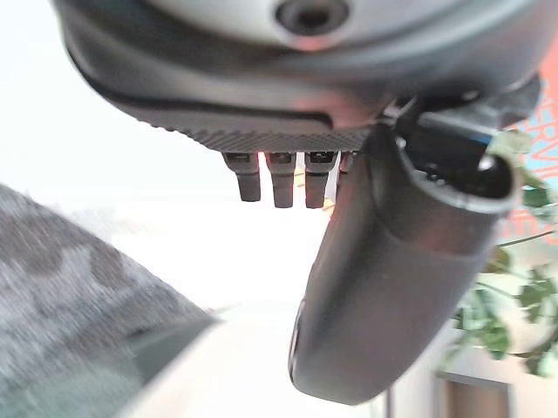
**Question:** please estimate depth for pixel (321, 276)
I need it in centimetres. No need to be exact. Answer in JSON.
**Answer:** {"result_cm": 7}

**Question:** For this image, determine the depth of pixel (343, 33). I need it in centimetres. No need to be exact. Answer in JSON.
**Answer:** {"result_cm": 4}

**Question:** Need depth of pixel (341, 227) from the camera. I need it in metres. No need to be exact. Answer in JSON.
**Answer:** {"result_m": 0.06}

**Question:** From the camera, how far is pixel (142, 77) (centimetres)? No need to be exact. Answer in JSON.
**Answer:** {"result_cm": 5}

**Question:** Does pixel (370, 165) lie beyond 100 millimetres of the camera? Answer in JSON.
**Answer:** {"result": false}

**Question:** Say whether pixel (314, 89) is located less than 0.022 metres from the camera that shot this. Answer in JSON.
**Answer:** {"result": false}

